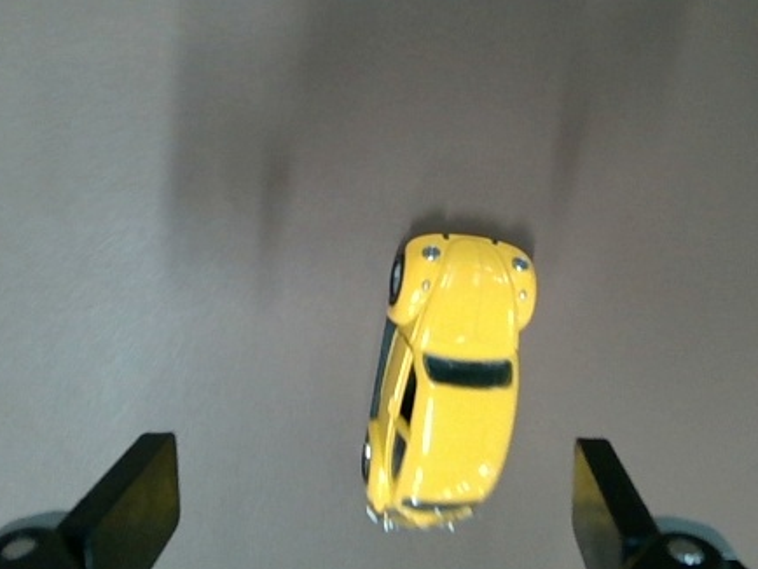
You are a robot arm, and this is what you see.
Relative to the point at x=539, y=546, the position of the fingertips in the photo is higher.
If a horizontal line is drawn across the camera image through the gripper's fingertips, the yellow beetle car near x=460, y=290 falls above it.
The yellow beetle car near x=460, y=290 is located 6 centimetres from the end effector's fingertips.
